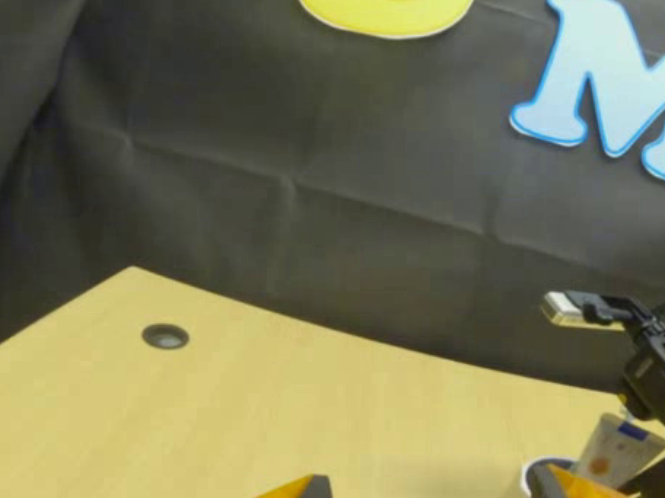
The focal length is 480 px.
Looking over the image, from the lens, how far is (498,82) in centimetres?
66.5

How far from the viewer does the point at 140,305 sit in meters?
0.704

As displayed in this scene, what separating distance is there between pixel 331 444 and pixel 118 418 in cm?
24.1

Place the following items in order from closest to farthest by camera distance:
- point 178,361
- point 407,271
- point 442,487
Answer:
point 442,487 → point 178,361 → point 407,271

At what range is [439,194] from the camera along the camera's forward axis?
28.60 inches

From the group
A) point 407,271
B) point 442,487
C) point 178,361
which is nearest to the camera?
point 442,487

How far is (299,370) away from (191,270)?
35.2 cm

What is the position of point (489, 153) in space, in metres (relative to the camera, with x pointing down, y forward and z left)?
(-0.175, 0.693, -0.243)

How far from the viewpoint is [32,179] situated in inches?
35.54

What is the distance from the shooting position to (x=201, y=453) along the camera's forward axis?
0.424 meters

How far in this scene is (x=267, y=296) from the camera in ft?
2.731

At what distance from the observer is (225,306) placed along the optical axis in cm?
76.8

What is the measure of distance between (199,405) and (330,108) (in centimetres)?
53.6

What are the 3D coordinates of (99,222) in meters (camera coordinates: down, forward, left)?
(-0.066, 0.885, 0.487)

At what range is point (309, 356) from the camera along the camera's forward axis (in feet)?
2.196

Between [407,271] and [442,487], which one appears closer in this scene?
[442,487]

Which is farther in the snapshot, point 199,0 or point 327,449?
point 199,0

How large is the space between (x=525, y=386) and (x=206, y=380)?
1.627 ft

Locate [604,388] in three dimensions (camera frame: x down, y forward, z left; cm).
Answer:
(30.4, 74.1, -50.9)

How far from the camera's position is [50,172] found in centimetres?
88.7

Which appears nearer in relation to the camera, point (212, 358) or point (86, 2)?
point (212, 358)

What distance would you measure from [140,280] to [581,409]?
78.9cm

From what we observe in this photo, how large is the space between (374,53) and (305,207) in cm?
31.1
